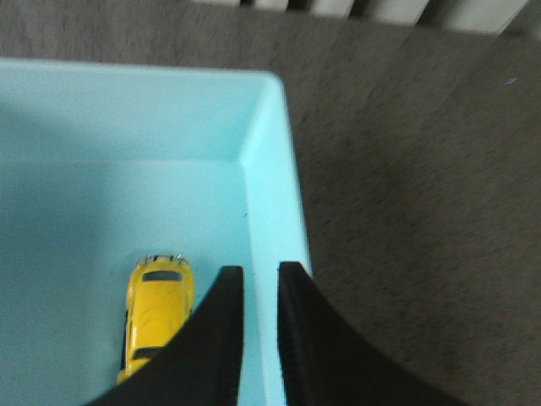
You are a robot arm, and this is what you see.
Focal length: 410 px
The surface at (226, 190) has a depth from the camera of 0.374m.
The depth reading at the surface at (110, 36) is 0.439m.
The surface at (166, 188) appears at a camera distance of 0.363m.
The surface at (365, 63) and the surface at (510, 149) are 0.196m apart.
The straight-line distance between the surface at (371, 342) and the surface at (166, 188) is 0.217m.
